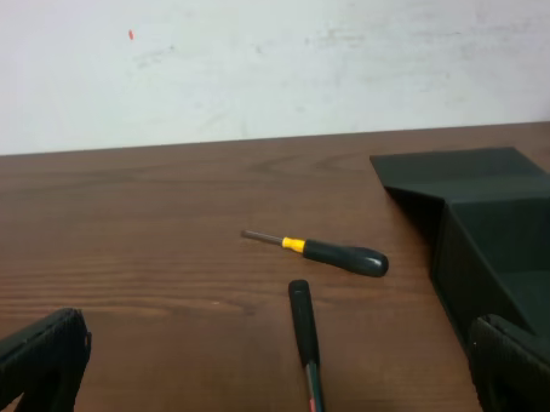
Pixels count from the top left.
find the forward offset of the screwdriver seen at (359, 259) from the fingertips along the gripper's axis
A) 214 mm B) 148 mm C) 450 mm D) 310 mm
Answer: A
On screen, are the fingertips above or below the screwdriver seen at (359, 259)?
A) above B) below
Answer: B
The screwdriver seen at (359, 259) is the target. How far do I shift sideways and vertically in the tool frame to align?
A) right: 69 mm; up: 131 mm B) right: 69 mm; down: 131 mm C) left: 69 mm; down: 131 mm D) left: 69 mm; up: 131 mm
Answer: B
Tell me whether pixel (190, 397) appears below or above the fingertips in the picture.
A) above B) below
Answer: B
